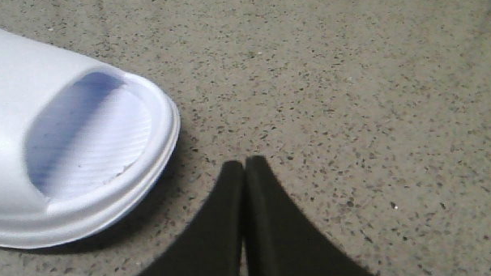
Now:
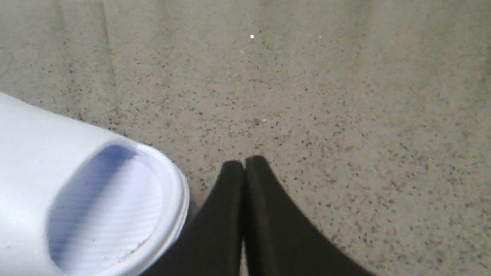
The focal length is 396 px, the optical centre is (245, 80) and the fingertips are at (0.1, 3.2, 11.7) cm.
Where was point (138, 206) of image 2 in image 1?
[126, 133]
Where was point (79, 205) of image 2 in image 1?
[63, 133]
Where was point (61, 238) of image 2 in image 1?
[44, 164]
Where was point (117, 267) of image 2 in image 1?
[103, 189]
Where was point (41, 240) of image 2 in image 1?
[19, 164]
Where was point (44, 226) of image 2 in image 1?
[21, 150]
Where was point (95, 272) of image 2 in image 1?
[79, 195]
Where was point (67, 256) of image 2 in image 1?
[50, 181]
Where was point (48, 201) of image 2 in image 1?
[25, 126]
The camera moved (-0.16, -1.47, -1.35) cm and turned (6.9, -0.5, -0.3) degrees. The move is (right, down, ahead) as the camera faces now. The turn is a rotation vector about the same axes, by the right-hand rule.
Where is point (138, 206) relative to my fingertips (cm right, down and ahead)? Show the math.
Same point in image 1: (126, 133)
Lens distortion: small
With the camera's turn undone = (126, 133) rotated by (-6.9, 0.5, 0.3) degrees = (127, 182)
Parallax in y = 182 - 206 = -24 px
Pixels from centre = 182 - 80 = 102 px
Depth = (focal length * move down - pixels from centre * move ahead) / parallax = (396 * (-1.47) - 102 * (-1.35)) / (-24) = (-582.12 - (-137.7)) / (-24) = -444.42 / (-24) = 18.5 cm
Right of the camera = (x - centre x) * depth / focal length = (138 - 245) * 18.5 / 396 = -5.0 cm
Down from the camera = (y - centre y) * depth / focal length = (206 - 80) * 18.5 / 396 = 5.9 cm
Offset = (right, down, depth) - fingertips = (-5.0, 5.9, 18.5) - (0.1, 3.2, 11.7) = (-5.1, 2.7, 6.8) cm
Would the fingertips close on that exact spot? no
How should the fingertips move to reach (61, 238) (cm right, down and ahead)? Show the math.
Same point in image 1: (44, 164)
Lens distortion: small
With the camera's turn undone = (44, 164) rotated by (-6.9, 0.5, 0.3) degrees = (41, 214)
Parallax in y = 214 - 238 = -24 px
Pixels from centre = 214 - 80 = 134 px
Depth = (focal length * move down - pixels from centre * move ahead) / parallax = (396 * (-1.47) - 134 * (-1.35)) / (-24) = (-582.12 - (-180.9)) / (-24) = -401.22 / (-24) = 16.7 cm
Right of the camera = (x - centre x) * depth / focal length = (61 - 245) * 16.7 / 396 = -7.8 cm
Down from the camera = (y - centre y) * depth / focal length = (238 - 80) * 16.7 / 396 = 6.7 cm
Offset = (right, down, depth) - fingertips = (-7.8, 6.7, 16.7) - (0.1, 3.2, 11.7) = (-7.9, 3.5, 5.0) cm
Would the fingertips close on that exact spot? no
